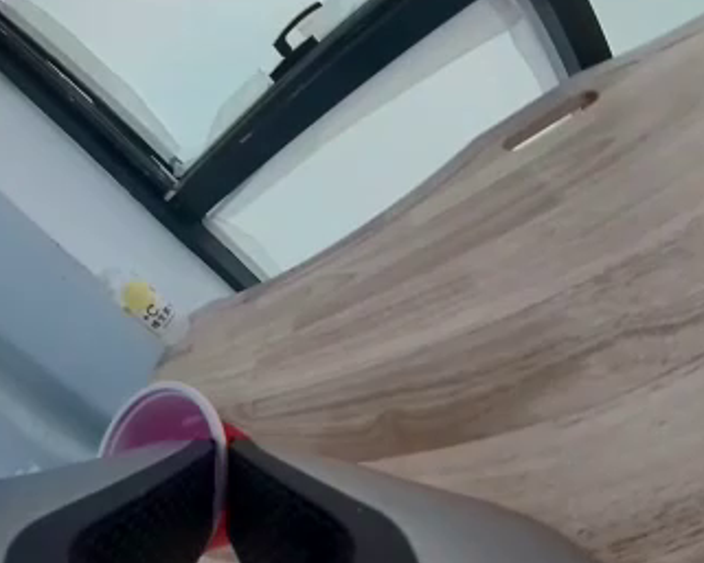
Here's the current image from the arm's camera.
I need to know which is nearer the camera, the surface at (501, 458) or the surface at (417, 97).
The surface at (501, 458) is in front.
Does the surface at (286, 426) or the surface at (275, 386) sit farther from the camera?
I'd go with the surface at (275, 386).
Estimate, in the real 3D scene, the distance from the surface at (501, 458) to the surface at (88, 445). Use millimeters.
Around 1202 mm, point to point.
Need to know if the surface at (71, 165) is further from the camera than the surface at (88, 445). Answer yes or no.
No
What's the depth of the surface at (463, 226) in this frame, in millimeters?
Maybe 323 mm.
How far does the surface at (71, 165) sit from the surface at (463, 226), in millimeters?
It comes to 746 mm.
